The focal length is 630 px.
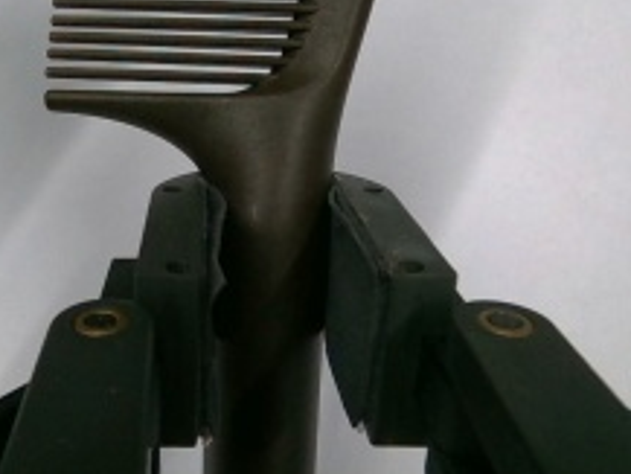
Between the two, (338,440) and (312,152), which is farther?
(338,440)

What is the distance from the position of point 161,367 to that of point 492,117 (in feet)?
0.435

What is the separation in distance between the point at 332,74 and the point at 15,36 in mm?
116

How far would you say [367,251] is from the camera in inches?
3.37

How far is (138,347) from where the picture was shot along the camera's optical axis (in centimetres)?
6.7

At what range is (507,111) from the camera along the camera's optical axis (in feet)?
0.594

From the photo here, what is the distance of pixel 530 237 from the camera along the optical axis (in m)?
0.173

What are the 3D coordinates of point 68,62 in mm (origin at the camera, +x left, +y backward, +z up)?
(40, -98, 28)

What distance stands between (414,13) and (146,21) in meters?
0.107

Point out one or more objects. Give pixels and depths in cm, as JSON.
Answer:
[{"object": "dark comb", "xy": [268, 141], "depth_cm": 9.8}]

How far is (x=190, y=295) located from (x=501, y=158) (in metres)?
0.124

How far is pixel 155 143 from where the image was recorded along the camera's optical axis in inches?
6.58

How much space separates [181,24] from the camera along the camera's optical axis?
0.098m

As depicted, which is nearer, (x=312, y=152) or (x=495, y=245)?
(x=312, y=152)

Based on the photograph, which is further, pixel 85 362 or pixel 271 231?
pixel 271 231

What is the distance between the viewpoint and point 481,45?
0.607 feet

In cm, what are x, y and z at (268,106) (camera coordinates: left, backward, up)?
(0.7, -9.8, 2.0)

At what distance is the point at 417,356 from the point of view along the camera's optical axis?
83 mm
